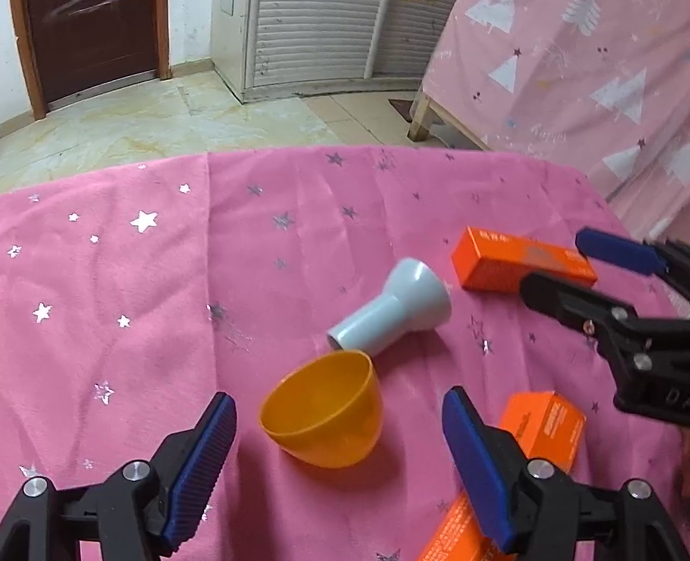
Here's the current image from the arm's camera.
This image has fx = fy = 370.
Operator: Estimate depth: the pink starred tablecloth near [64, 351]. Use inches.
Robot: 4.9 in
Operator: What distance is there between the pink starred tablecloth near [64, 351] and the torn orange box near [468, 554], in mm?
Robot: 178 mm
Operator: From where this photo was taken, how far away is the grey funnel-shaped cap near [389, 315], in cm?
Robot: 14.5 cm
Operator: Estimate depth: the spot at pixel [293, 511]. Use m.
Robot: 0.110 m
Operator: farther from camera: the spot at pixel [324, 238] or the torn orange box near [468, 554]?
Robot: the spot at pixel [324, 238]
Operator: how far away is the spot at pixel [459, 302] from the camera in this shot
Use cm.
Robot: 18.3 cm
